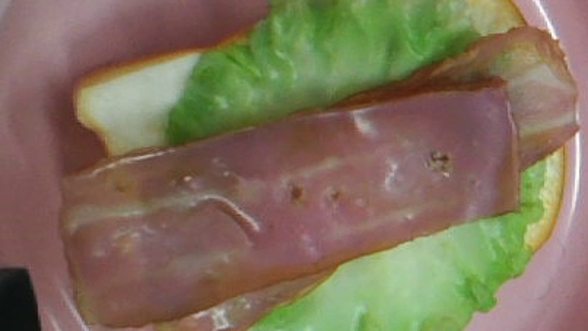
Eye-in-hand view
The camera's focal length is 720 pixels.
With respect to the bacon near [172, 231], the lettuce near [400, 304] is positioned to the right in the frame.
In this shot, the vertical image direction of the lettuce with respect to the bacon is down.
